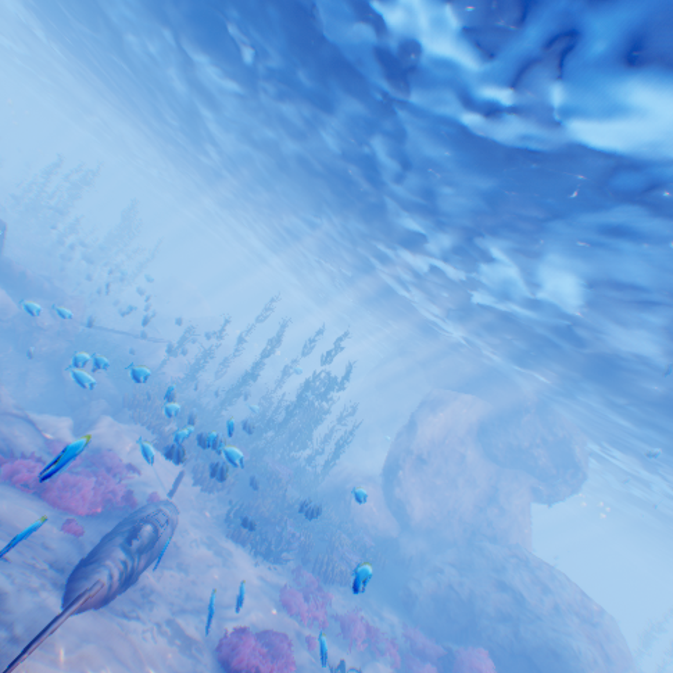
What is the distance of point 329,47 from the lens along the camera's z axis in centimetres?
1101

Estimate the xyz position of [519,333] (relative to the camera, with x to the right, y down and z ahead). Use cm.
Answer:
(776, -7, 1915)

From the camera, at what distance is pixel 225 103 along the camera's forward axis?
18195 mm

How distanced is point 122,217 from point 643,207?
1441 inches

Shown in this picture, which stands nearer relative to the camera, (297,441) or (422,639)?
(422,639)

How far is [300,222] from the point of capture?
2662 cm

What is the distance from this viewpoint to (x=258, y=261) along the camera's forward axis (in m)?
55.4

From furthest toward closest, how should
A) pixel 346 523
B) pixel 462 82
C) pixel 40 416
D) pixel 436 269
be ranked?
pixel 346 523 → pixel 436 269 → pixel 40 416 → pixel 462 82

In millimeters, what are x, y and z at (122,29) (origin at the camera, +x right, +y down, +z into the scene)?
(-8738, -12454, 18506)

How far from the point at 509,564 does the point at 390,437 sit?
23683mm

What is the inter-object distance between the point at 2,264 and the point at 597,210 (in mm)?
21710

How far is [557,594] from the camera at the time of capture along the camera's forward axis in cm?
1850

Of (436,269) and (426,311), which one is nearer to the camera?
(436,269)

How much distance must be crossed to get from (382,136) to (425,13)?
4.47 metres

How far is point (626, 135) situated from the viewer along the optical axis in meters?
7.91

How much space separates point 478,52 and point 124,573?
11.6 meters

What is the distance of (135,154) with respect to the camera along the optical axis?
45163 mm

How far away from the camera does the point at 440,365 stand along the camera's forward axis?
103ft

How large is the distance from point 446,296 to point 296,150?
365 inches

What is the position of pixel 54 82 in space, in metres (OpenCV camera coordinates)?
(-24.65, -22.08, 39.22)

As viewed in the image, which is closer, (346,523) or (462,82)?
(462,82)

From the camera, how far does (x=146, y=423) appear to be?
1691cm

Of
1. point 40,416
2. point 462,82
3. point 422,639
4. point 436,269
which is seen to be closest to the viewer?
point 462,82
